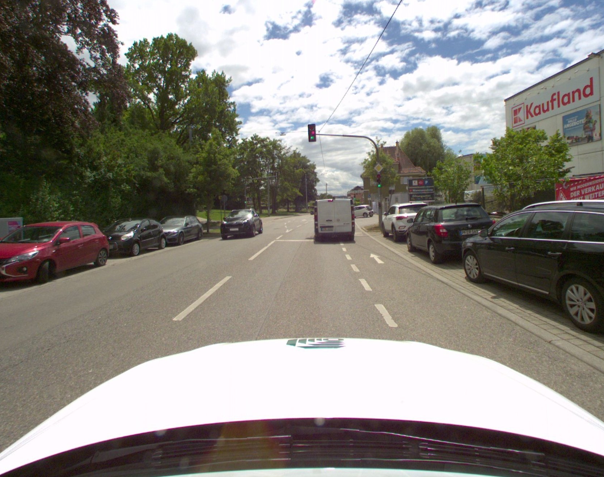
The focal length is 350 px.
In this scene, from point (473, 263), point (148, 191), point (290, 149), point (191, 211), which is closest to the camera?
point (473, 263)

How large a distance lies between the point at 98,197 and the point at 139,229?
18.4 feet

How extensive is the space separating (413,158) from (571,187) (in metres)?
57.2

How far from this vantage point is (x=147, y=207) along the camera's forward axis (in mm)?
22762

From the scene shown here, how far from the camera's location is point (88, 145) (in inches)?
791

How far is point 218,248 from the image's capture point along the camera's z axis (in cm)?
1467

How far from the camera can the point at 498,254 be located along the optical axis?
5.79 metres

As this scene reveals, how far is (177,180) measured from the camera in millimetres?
24689

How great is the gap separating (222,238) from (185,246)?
10.7ft

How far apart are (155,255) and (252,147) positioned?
192 feet

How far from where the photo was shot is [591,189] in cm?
1510

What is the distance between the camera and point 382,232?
63.5 ft

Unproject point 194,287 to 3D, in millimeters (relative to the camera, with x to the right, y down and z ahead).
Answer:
(-2080, 918, 7018)

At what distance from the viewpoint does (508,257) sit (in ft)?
17.6

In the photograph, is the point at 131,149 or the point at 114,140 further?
the point at 131,149

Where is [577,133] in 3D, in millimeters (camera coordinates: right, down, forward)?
(21344, -8024, 25982)

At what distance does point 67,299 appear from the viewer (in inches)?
274

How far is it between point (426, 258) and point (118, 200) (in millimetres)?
17445

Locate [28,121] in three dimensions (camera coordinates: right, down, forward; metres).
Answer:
(-11.32, -4.80, 14.42)

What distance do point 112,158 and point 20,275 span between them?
12.8 meters

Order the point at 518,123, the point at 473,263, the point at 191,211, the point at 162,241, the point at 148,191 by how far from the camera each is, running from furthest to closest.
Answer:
the point at 518,123 > the point at 191,211 > the point at 148,191 > the point at 162,241 > the point at 473,263

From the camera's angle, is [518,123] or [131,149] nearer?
[131,149]

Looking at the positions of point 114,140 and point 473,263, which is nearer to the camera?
point 473,263
